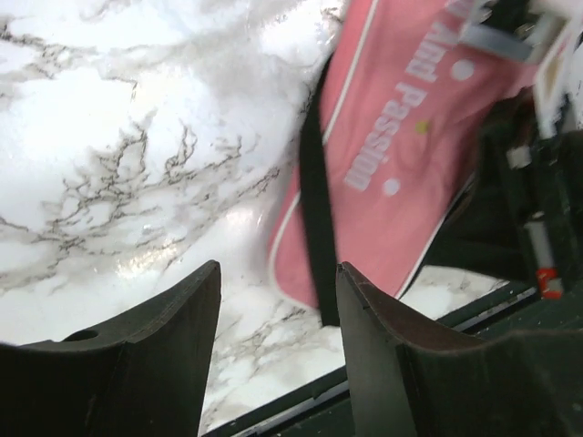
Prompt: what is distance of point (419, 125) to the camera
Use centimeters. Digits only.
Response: 21.1

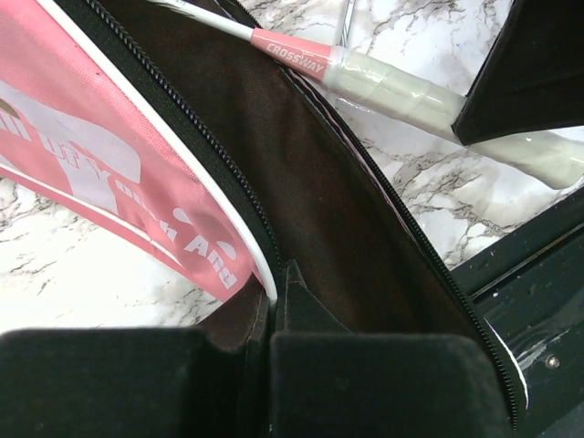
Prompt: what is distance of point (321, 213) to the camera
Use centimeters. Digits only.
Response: 26.0

